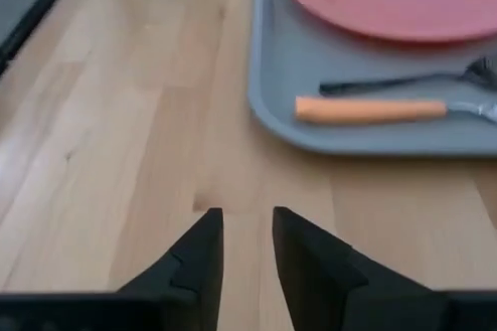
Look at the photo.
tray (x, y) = (284, 108)
